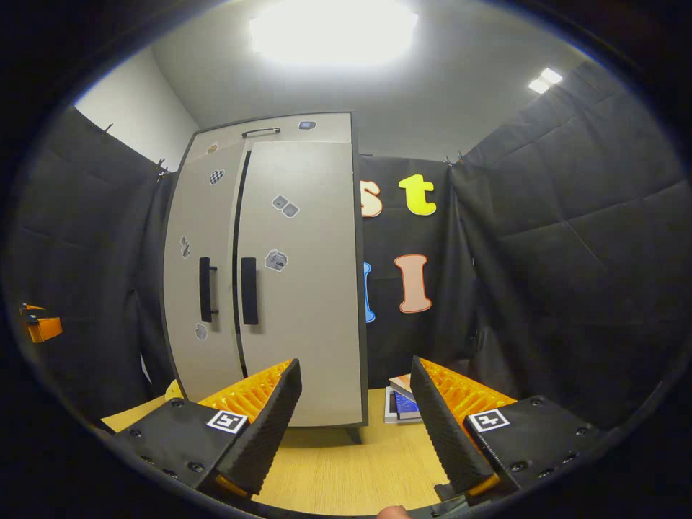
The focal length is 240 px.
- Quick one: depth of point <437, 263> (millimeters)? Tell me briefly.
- Along the camera's viewing axis, point <437, 263> is 1119 mm out.
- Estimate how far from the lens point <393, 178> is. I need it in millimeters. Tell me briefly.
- Point <393, 178> has a depth from the camera of 1227 mm.
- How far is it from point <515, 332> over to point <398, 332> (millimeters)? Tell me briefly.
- A string stretched from point <515, 332> to point <398, 332> would measure 556 mm.
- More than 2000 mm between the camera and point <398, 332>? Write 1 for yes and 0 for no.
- 0
